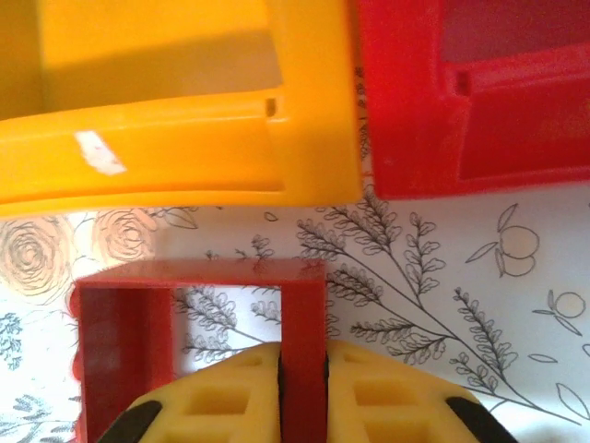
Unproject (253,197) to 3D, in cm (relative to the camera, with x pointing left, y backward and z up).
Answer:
(1.0, -7.8, 0.5)

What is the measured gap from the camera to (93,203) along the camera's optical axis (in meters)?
0.087

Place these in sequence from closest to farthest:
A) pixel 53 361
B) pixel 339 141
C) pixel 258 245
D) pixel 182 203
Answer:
1. pixel 339 141
2. pixel 182 203
3. pixel 258 245
4. pixel 53 361

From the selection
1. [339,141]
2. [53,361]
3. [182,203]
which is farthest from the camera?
[53,361]

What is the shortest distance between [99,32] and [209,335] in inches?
4.15

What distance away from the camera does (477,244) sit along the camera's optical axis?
9.7cm

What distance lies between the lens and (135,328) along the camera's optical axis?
111 mm

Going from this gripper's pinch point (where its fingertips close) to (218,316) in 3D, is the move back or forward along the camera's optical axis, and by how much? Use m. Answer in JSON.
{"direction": "forward", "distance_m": 0.023}

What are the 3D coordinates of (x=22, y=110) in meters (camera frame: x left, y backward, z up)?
(0.088, -0.114, 0.036)

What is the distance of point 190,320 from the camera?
4.67 inches

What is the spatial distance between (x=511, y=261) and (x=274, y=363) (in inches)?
2.66

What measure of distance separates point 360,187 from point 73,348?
4.87 inches

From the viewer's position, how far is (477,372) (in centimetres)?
9.9

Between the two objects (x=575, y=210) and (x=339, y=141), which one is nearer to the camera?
(x=339, y=141)

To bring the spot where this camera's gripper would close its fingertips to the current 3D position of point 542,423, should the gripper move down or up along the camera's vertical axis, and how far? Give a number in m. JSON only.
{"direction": "down", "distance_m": 0.019}

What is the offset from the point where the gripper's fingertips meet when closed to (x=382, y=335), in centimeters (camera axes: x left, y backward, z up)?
(-2.3, -1.1, 0.2)

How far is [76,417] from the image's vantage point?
0.132 m

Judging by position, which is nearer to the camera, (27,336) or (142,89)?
(142,89)

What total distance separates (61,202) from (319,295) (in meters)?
0.067

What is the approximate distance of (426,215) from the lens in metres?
0.100

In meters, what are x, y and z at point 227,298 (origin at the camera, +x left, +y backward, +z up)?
(0.022, -0.115, -0.025)

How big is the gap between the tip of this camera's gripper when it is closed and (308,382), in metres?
0.011

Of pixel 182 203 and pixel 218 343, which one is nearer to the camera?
pixel 182 203

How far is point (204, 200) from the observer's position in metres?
0.082

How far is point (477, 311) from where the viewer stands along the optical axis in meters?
0.098

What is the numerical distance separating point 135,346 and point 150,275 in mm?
39

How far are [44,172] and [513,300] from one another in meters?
0.121
